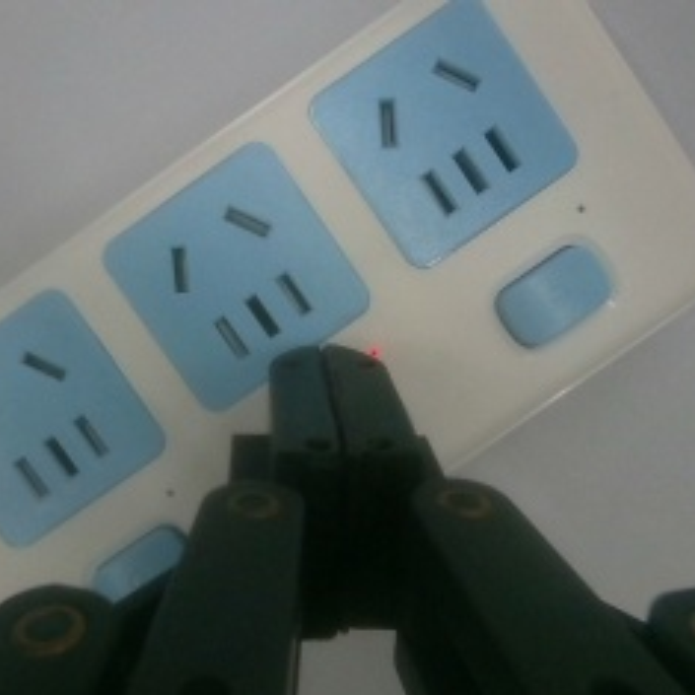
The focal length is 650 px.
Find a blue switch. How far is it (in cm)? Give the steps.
Pixel: (560, 291)
Opposite edges: (506, 328), (602, 264)
Apparent size = sqrt((602 - 506)^2 + (328 - 264)^2) = 115 px
Real size: about 1.9 cm
Distance from the camera = focal length * real size / apparent size = 650 * 1.9 / 115 = 10.7 cm
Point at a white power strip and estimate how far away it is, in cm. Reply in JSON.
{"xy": [448, 214], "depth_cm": 10.7}
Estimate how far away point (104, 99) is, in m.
0.135
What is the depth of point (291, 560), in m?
0.061
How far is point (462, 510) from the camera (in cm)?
6.8
